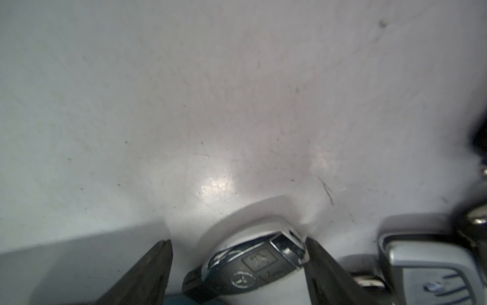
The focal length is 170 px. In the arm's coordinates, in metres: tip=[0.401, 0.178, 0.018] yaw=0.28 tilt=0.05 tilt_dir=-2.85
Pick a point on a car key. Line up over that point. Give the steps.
Car key: at (252, 261)
Going straight down, the gripper lands at: (239, 249)
Offset right in the image ~ 0.007 m
Offset up in the image ~ 0.007 m (as if seen from straight overhead; perspective puts the point's pixel below the landing spot)
Image right, in the arm's axes = (cos(yaw), sin(yaw)) = (cos(0.28), sin(0.28)) = (0.961, 0.276)
Image up, in the arm's axes = (-sin(yaw), cos(yaw)) = (-0.276, 0.961)
Move = offset right * image right + offset up * image up = 0.007 * (0.961, 0.276) + 0.007 * (-0.276, 0.961) = (0.005, 0.009) m
Target = tip + move = (0.401, 0.178) + (0.005, 0.009) = (0.406, 0.187) m
Distance to move = sqrt(0.005**2 + 0.009**2) = 0.010 m
Lined up already (within 0.02 m)? 0.010 < 0.02, so yes
